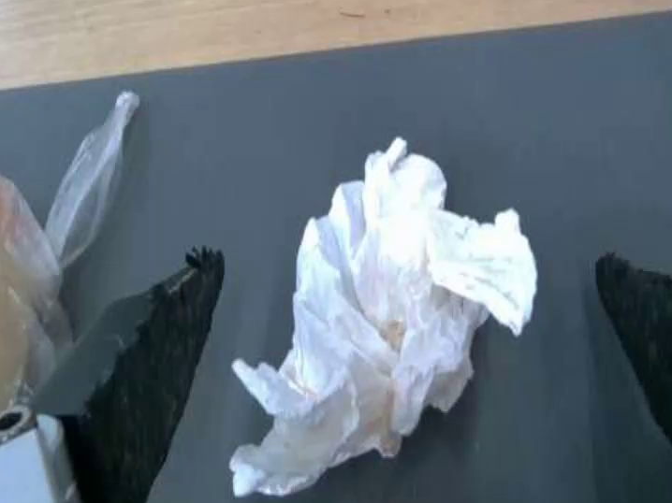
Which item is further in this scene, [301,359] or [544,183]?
[544,183]

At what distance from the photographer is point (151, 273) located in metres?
0.15

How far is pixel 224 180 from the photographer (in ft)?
0.55

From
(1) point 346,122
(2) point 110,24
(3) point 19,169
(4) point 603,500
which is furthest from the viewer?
(2) point 110,24

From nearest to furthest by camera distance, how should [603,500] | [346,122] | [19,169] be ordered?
[603,500] → [346,122] → [19,169]

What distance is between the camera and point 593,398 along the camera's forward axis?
0.11 metres

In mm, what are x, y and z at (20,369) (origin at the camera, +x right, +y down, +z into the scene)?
(-85, 24, 129)

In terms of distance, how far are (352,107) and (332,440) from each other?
0.337ft

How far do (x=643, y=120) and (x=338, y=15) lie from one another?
0.13 meters

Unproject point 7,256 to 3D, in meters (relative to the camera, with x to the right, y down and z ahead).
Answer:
(-0.094, 0.001, 0.138)

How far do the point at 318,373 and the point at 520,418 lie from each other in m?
0.05

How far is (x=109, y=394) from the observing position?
0.08 meters

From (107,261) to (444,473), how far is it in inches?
4.82

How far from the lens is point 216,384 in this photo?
0.424 feet

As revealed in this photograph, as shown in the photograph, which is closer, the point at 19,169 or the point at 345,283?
the point at 345,283

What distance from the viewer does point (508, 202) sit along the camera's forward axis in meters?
0.14

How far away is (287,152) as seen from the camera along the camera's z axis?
0.17 meters

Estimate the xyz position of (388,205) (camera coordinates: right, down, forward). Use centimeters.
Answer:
(1.4, -0.9, 12.0)

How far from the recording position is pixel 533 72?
16.4 cm

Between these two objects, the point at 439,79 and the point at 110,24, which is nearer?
the point at 439,79

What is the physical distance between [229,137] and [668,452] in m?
0.16

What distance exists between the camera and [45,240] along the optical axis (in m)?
0.16

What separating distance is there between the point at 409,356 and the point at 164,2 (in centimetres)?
21.8
